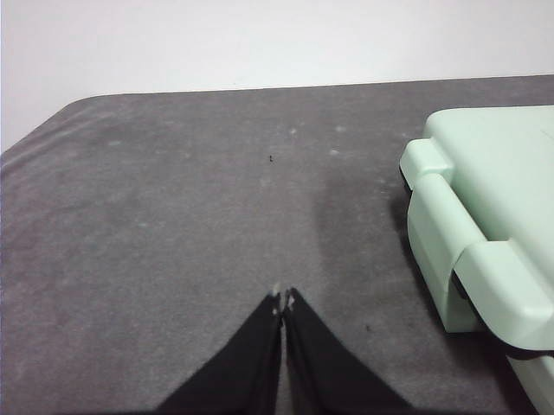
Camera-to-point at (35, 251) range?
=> 33.4 cm.
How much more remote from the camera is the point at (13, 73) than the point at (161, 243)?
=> 33.5 cm.
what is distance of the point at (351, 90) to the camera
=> 65.4 cm.
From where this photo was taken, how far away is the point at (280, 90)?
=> 67.1 cm.
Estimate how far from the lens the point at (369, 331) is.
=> 25.2 cm.
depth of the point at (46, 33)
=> 63.7 cm.
